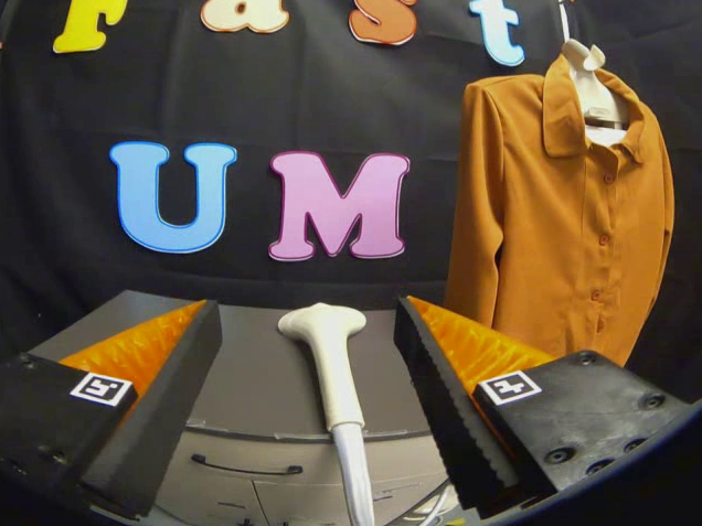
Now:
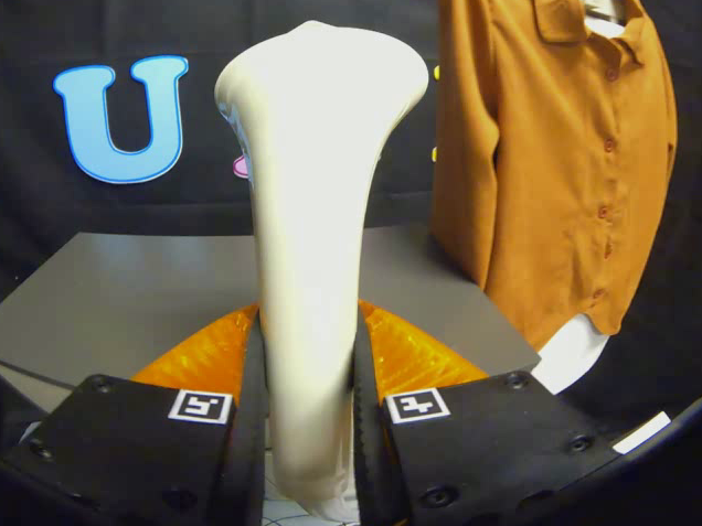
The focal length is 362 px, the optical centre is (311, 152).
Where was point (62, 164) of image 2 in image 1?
[109, 226]
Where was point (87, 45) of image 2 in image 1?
[145, 122]
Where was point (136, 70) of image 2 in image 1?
[189, 152]
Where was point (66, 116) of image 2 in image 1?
[119, 184]
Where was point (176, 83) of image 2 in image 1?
[224, 169]
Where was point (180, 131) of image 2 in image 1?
[223, 213]
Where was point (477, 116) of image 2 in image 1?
[485, 222]
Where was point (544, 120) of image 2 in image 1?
[544, 224]
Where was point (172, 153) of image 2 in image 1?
[214, 232]
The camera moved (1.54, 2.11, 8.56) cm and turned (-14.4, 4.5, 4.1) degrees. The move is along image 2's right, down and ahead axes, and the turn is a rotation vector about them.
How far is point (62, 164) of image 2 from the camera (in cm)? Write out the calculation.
Same point in image 1: (109, 226)
Lens distortion: too large to triangulate
Estimated depth ≈ 71.1 cm
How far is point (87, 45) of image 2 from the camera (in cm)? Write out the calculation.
Same point in image 1: (145, 122)
Lens distortion: too large to triangulate
Estimated depth ≈ 66.9 cm
